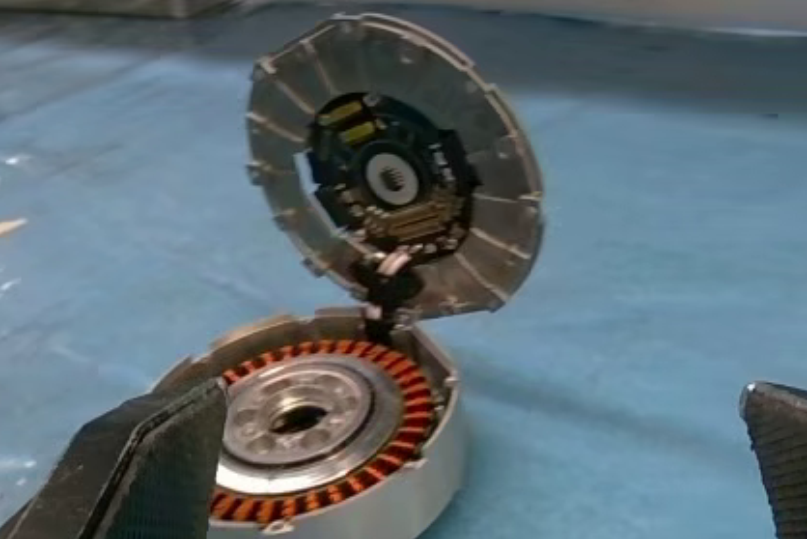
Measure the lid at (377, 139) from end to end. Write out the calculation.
Actual size ≈ 9.0 cm
Edge pixels: (312, 31), (480, 308)
Apparent size = sqrt((480 - 312)^2 + (308 - 31)^2) = 324 px
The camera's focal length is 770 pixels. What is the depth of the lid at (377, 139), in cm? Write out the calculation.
Depth = focal length * actual size / apparent size = 770 * 9.0 / 324 = 21.4 cm
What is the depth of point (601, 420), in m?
0.241
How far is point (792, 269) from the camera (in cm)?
29.5
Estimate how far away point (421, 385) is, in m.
0.225
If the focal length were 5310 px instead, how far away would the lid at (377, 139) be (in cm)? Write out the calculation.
Depth = focal length * actual size / apparent size = 5310 * 9.0 / 324 = 147.5 cm
